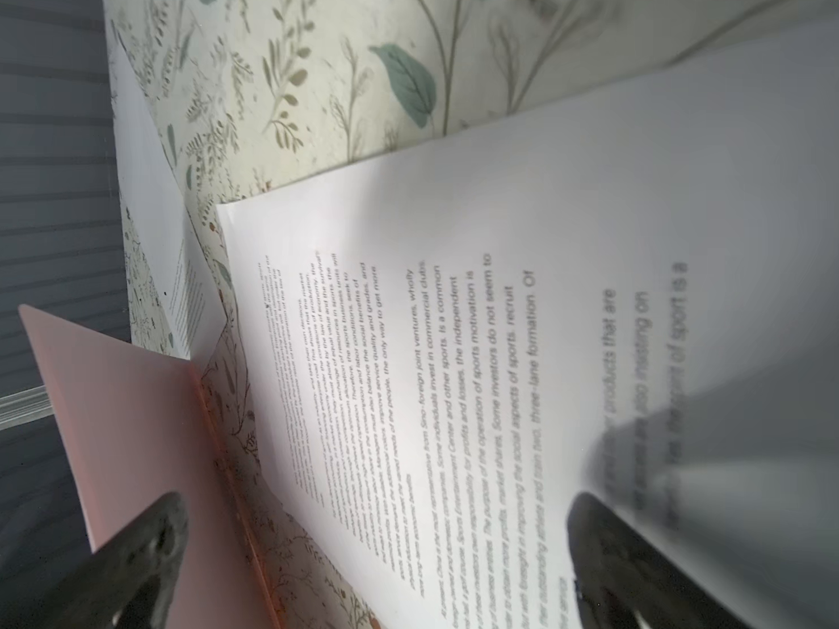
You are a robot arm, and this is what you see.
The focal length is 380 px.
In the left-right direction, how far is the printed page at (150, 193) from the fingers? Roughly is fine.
9 inches to the left

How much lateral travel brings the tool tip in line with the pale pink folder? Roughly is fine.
7 inches to the left

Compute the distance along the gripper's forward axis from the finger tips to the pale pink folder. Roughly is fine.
~6 inches

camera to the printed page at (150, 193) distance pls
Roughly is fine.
~16 inches

